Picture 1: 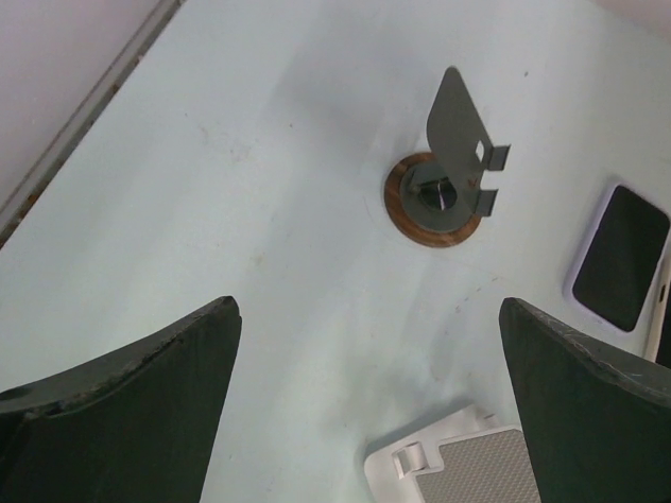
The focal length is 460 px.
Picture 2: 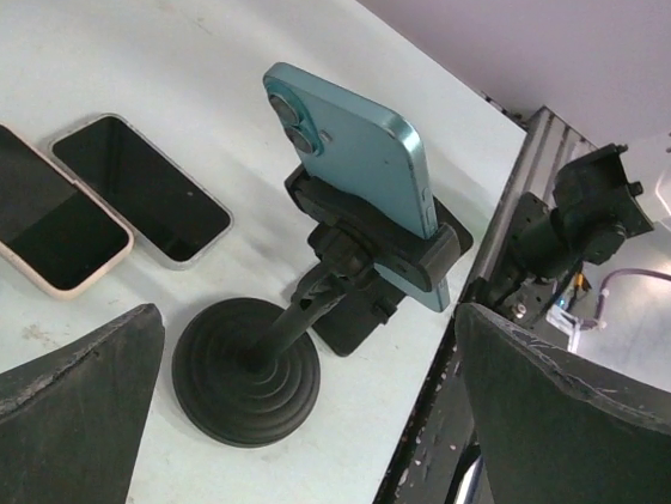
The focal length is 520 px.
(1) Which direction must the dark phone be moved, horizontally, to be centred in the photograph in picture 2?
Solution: Right
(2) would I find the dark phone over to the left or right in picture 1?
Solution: Right
